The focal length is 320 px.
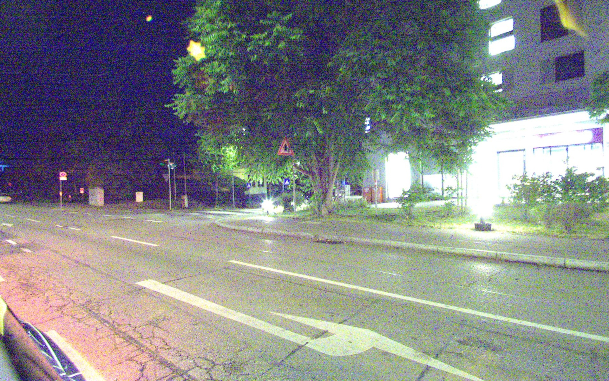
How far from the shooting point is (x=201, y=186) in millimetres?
39035

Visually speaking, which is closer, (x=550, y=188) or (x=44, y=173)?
(x=550, y=188)

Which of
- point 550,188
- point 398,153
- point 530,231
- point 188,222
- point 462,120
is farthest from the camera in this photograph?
point 188,222

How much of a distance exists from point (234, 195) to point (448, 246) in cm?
3472

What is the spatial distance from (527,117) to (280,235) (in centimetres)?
1357

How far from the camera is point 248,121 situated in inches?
493

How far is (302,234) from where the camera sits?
9.38m

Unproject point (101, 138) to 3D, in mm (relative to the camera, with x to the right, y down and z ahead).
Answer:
(-18474, -4600, 29399)

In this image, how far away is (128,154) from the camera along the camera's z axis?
31.6 metres

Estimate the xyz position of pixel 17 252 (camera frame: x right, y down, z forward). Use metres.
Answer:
(-6.91, 1.51, 7.75)

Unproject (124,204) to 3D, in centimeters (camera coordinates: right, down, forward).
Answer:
(-1650, 142, 2975)

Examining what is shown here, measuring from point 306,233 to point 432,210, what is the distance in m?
7.84

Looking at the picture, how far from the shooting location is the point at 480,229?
8645mm

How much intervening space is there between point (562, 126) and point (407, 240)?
48.6ft

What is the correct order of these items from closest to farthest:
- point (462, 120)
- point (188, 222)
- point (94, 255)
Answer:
point (94, 255)
point (462, 120)
point (188, 222)

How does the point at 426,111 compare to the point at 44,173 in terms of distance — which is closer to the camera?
the point at 426,111

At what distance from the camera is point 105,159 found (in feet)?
90.8

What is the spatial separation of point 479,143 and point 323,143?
5.83m

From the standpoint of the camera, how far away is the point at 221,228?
40.4 feet

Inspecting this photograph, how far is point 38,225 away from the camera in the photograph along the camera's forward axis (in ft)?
47.4

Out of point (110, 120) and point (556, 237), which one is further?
point (110, 120)

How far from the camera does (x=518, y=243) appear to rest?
22.6 ft

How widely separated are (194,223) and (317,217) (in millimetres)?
6009
